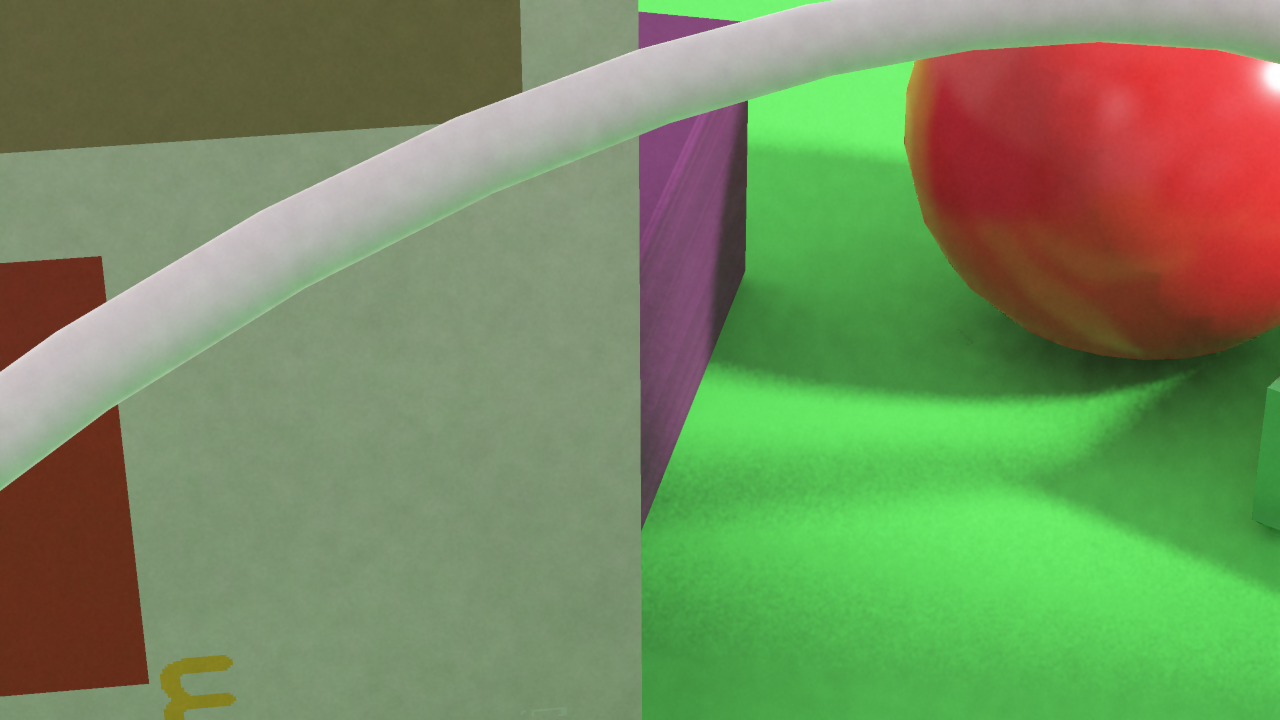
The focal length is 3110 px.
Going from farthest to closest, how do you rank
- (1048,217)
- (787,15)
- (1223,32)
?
(1048,217)
(1223,32)
(787,15)

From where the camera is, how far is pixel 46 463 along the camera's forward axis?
378 millimetres

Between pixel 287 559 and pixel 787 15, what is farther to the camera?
pixel 287 559

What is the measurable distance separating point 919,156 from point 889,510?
0.202ft

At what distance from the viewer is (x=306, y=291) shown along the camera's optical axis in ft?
1.215

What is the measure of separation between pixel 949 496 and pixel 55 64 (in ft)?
0.628

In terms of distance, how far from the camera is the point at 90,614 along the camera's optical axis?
1.282ft

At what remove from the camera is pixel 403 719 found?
1.333 feet

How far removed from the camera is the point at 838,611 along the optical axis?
18.41 inches

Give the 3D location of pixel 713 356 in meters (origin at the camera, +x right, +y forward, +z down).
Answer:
(0.012, 0.529, -0.001)

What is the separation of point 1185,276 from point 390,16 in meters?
0.180

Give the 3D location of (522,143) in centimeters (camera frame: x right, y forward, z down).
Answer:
(-1.1, 29.8, -2.1)

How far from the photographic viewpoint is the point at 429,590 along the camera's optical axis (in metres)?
0.396

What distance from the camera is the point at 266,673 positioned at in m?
0.399

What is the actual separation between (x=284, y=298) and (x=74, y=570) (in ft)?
0.378

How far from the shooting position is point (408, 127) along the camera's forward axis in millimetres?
361

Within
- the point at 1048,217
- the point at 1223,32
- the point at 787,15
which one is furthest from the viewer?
the point at 1048,217

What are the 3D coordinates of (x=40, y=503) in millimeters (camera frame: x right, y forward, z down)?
(-73, 381, 18)

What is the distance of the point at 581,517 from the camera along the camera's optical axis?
1.290 feet

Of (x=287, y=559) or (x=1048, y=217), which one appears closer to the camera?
(x=287, y=559)

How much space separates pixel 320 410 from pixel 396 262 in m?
0.022

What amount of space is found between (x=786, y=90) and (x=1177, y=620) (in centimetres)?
18.1
